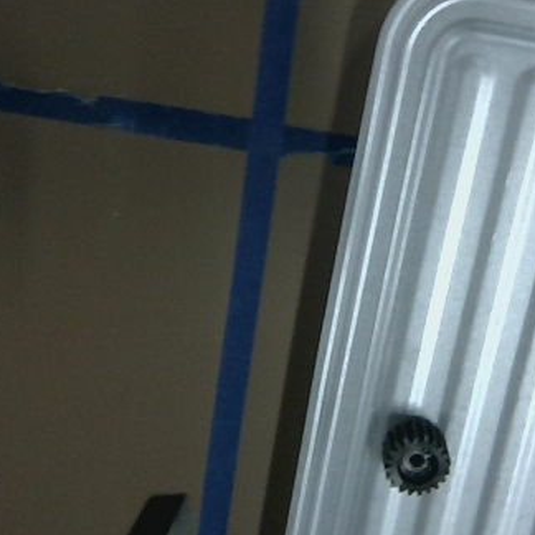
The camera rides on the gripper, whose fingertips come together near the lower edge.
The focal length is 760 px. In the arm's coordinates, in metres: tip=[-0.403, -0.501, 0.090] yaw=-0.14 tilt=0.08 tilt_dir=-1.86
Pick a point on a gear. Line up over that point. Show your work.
Gear: at (415, 446)
Where the gripper would land: (403, 365)
Error right in the picture ≈ 0.003 m
Error up in the picture ≈ -0.023 m
Picture right, in the arm's axes = (cos(yaw), sin(yaw)) = (cos(-0.14), sin(-0.14)) = (0.990, -0.140)
Picture up, in the arm's axes = (-sin(yaw), cos(yaw)) = (0.140, 0.990)
Move = error right · picture right + error up · picture up = 0.003 · (0.990, -0.140) + (-0.023) · (0.140, 0.990) = (0.000, -0.023) m
Target = tip + move = (-0.403, -0.501) + (0.000, -0.023) = (-0.403, -0.524) m
Distance to move = √(0.000² + (-0.023)²) = 0.023 m
Lined up before the move (within 0.02 m)? 0.023 ≥ 0.02, so no
